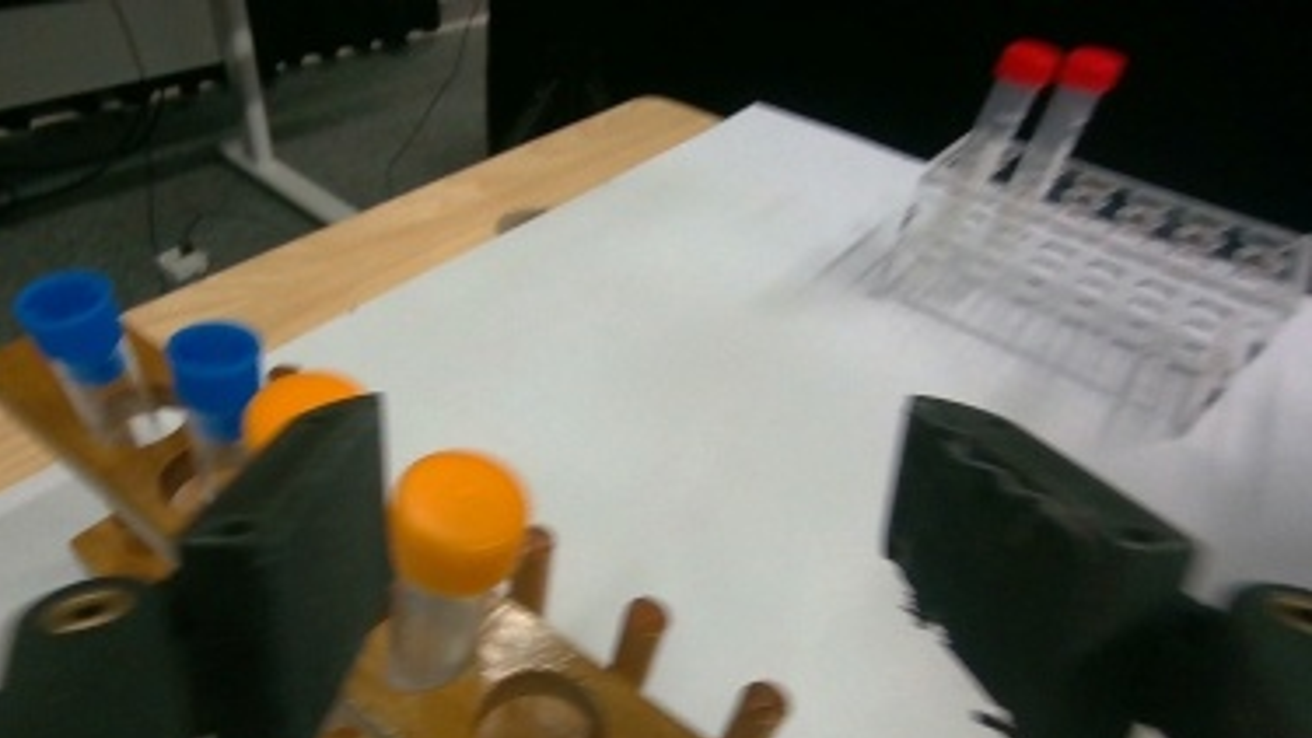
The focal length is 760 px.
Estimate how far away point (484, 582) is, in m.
0.115
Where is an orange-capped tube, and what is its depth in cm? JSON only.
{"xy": [460, 501], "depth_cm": 11.5}
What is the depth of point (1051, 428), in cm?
33.8
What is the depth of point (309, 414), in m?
0.090
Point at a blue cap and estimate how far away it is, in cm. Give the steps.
Location: (211, 351)
Edges: (213, 323), (213, 438)
Size in the image = 438 - 323 = 115 px
True size: about 2.2 cm
Depth = focal length * true size / size in the image = 760 * 2.2 / 115 = 14.5 cm
